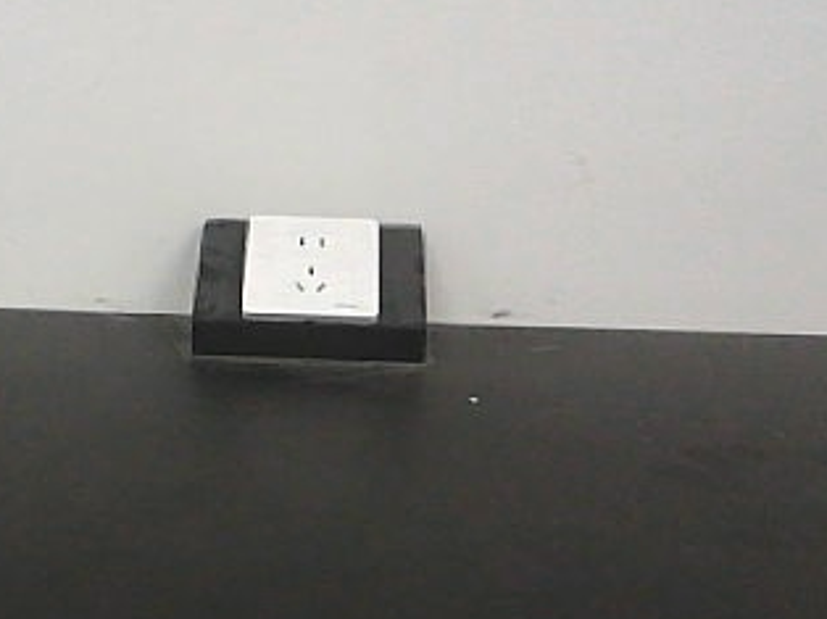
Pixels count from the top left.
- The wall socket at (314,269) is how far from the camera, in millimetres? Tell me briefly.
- In camera coordinates, the wall socket at (314,269) has a depth of 789 millimetres.
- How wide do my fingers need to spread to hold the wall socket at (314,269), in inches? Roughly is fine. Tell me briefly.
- The physical width of the wall socket at (314,269) comes out to 3 inches.
